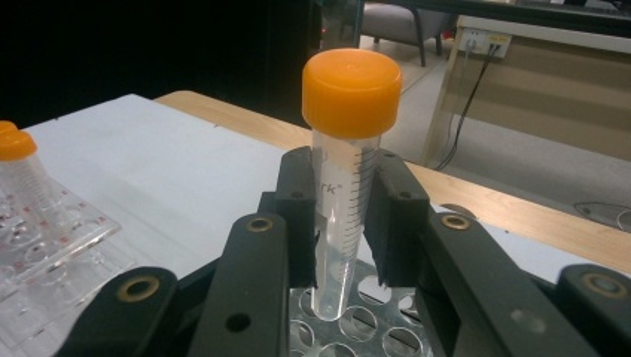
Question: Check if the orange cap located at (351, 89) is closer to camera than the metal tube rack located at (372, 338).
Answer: Yep.

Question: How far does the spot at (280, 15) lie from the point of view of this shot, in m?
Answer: I'd estimate 1.291 m.

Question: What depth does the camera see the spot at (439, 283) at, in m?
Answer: Close to 0.069 m.

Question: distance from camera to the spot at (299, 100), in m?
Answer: It's roughly 1.656 m from the lens.

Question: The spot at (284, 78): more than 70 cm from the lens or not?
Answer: Yep.

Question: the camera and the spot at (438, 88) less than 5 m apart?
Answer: Yep.

